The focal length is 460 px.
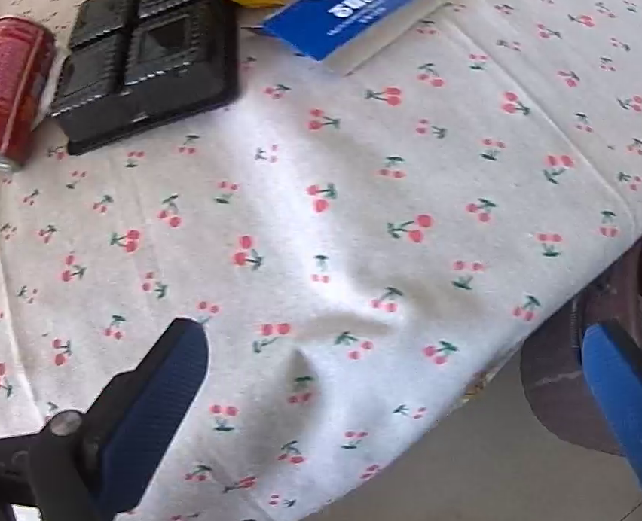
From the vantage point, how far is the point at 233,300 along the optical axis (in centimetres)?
20.4

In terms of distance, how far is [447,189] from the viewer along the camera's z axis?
19.6 cm

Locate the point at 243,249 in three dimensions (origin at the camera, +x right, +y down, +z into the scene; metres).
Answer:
(-0.036, -0.005, 0.212)

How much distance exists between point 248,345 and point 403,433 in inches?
3.10

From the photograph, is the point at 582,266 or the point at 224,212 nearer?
the point at 582,266

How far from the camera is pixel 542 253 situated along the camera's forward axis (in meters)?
0.179

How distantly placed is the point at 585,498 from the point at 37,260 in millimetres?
549

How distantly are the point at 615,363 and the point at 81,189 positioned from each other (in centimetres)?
25.5

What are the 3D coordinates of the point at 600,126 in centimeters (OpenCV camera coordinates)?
(14.4, -6.7, 20.2)

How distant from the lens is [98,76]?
0.705 ft

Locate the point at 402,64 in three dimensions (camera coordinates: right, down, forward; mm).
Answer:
(42, -104, 228)

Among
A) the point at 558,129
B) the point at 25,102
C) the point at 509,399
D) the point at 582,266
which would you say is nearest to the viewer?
the point at 582,266

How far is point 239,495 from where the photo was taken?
0.199 meters

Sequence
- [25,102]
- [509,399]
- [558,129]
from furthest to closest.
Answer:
[509,399], [25,102], [558,129]

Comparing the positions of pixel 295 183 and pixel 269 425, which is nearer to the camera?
pixel 269 425

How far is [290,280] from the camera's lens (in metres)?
0.202

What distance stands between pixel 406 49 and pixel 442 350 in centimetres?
16.2

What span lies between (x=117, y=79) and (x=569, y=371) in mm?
358

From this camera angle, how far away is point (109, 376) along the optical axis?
19.7cm

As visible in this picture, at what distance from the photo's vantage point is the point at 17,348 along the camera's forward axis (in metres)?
0.204

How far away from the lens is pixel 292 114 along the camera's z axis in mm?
219

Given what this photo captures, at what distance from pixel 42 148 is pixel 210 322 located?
0.164 metres

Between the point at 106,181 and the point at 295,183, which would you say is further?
the point at 106,181
